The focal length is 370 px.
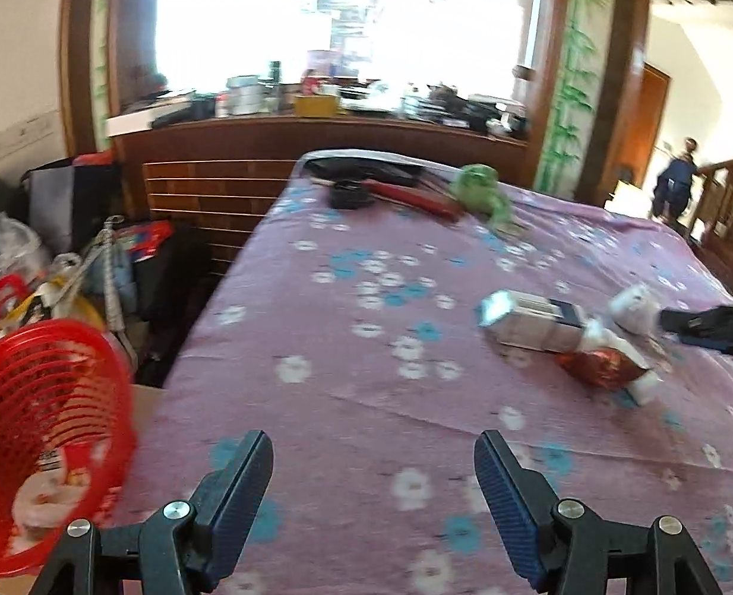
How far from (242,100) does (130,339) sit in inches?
26.25

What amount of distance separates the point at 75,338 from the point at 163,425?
0.11m

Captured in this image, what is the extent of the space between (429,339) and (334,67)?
0.87m

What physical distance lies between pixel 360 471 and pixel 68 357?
25.2cm

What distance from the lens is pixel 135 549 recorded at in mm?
54

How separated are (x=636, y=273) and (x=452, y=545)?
1.733 feet

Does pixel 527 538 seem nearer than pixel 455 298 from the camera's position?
Yes

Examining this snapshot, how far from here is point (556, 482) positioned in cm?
18.7

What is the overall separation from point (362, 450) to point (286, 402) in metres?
0.06

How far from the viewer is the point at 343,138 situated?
82.1 centimetres

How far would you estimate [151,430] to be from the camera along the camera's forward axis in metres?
0.20

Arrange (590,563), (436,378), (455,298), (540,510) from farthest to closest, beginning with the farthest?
1. (455,298)
2. (436,378)
3. (540,510)
4. (590,563)

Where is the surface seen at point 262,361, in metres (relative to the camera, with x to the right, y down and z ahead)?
(-0.076, 0.045, 0.254)

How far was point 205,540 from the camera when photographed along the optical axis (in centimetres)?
6.0

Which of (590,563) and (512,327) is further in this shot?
(512,327)

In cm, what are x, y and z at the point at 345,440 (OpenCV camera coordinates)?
(-1.3, 8.6, 20.9)

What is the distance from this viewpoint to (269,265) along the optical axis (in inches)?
14.36

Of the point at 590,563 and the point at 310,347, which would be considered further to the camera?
the point at 310,347

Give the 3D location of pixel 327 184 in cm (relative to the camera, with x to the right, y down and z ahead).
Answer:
(-6.3, -18.3, 57.0)

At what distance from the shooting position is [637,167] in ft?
12.05

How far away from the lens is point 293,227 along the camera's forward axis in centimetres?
43.7

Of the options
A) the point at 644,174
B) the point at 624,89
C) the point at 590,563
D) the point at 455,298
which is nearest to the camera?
the point at 590,563

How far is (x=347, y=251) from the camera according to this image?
40.6cm
